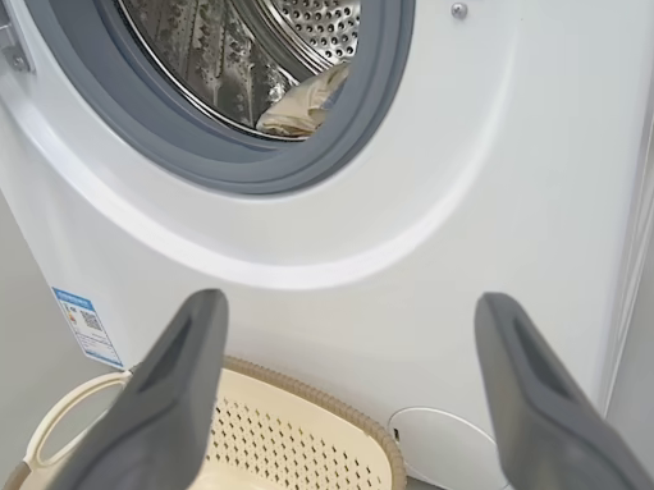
farther from viewpoint the clothes seen at [302, 105] vs the white washing machine seen at [538, 172] = clothes
3D dist the white washing machine seen at [538, 172] to the clothes seen at [302, 105] (m) = 0.30
farther item, the spot at [412, 397] vs the spot at [535, 292] = spot at [412, 397]
the spot at [620, 8] or the spot at [17, 438] farther away = spot at [17, 438]
closest to lens, the spot at [396, 26] or the spot at [315, 488] = spot at [396, 26]
